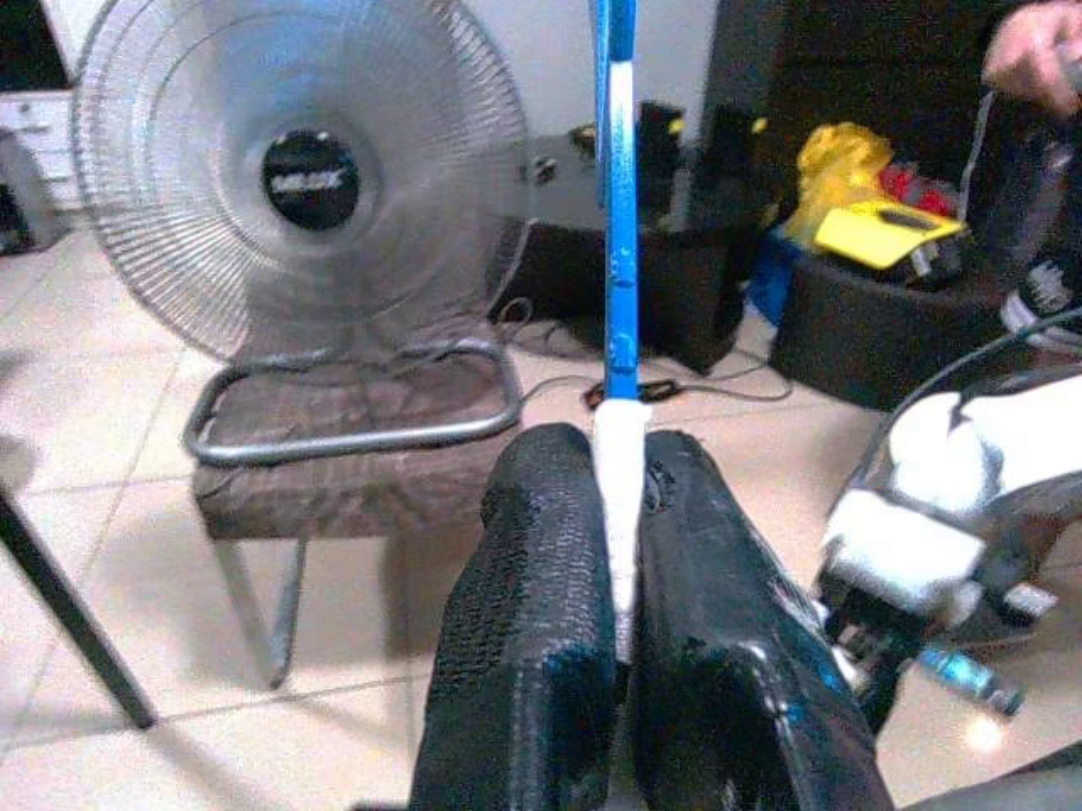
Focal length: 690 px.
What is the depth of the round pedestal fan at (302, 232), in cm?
74.3
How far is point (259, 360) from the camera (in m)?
0.853
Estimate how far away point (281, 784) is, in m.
0.903
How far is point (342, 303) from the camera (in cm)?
82.0
